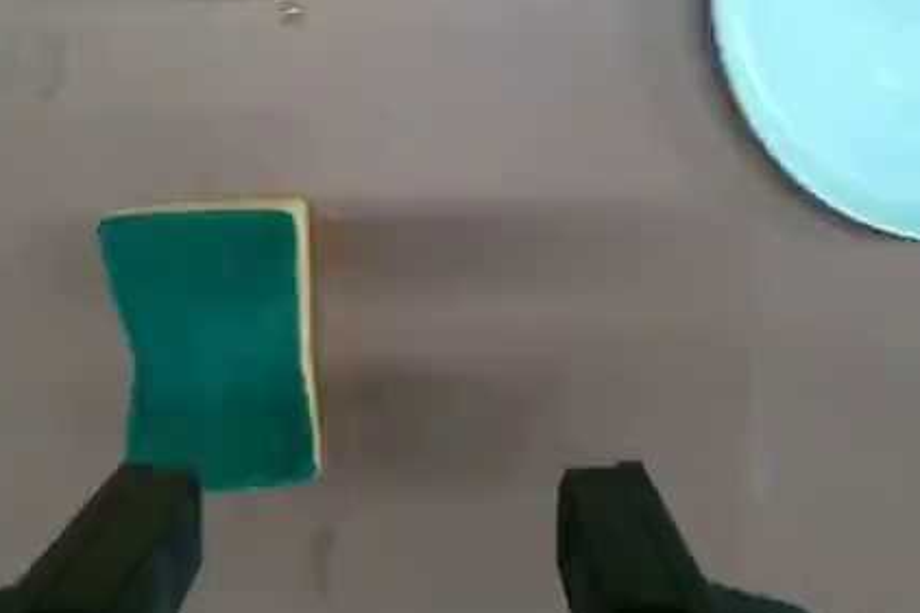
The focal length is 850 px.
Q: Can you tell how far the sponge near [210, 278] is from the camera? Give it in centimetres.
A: 28.9 centimetres
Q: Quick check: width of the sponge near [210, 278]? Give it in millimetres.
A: 63 millimetres
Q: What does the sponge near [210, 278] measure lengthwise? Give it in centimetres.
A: 10.0 centimetres
